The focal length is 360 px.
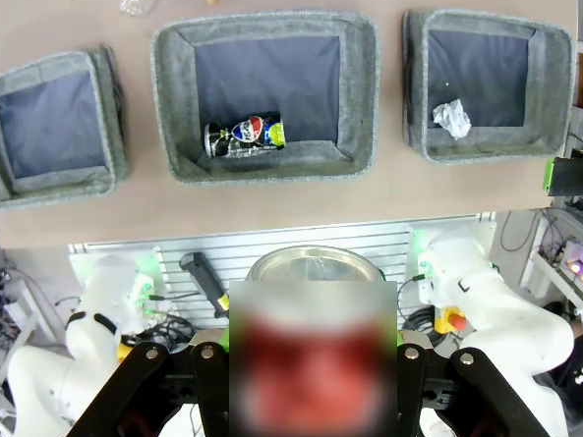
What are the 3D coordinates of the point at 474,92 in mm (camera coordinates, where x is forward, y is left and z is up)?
(506, -297, 205)

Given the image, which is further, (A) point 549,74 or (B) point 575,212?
(B) point 575,212

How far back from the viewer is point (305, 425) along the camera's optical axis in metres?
0.084

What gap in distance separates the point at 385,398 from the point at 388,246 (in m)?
0.754

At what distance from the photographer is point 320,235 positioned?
31.04 inches

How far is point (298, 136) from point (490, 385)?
0.478 m

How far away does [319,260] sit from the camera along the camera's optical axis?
0.134 meters

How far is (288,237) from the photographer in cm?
78.3

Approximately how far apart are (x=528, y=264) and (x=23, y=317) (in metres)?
3.128

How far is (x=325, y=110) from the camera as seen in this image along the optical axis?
20.18 inches

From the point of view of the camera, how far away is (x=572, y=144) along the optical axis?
1.369 metres

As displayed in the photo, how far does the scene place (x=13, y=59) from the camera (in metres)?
0.420

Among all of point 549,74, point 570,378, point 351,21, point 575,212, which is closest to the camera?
point 351,21

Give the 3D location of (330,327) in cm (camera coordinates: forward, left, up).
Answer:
(10.1, -1.2, -3.2)

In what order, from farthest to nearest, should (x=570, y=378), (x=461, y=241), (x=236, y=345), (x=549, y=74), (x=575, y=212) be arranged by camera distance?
(x=570, y=378), (x=575, y=212), (x=461, y=241), (x=549, y=74), (x=236, y=345)

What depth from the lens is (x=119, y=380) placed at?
0.093m

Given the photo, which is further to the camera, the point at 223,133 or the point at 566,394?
the point at 566,394

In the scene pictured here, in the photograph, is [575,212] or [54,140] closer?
[54,140]

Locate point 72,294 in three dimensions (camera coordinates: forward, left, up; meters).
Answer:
(1.728, 1.240, -0.428)

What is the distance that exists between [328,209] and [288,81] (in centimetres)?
22.1

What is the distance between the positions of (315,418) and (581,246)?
8.330 feet

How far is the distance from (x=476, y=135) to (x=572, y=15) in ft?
1.112

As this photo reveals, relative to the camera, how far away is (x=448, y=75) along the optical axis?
49.1 cm
